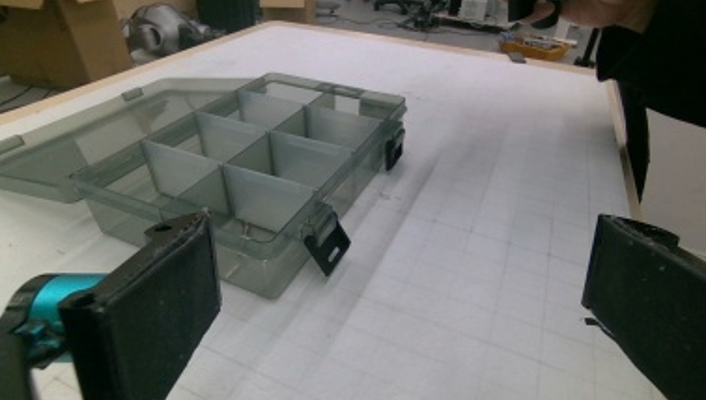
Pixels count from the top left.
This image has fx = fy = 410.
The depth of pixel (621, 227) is 0.073 m.
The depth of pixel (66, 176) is 0.293 m.
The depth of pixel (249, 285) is 0.210 m.
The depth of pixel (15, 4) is 1.685 m.
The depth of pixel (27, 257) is 0.231 m.
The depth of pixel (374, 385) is 0.173 m.
